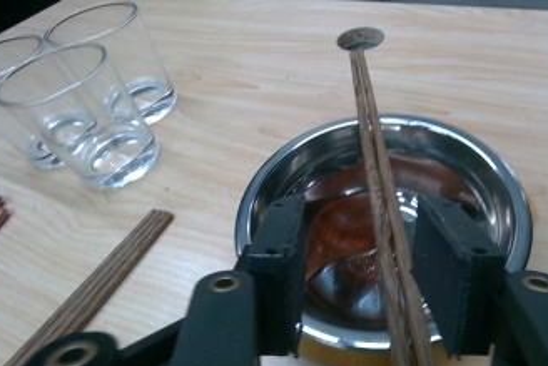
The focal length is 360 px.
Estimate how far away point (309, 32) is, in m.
0.400
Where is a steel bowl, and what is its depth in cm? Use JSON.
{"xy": [478, 167], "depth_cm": 18.6}
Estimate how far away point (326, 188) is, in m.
0.220
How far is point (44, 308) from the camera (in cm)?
22.2
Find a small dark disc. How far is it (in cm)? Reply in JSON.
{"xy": [361, 37], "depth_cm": 37.7}
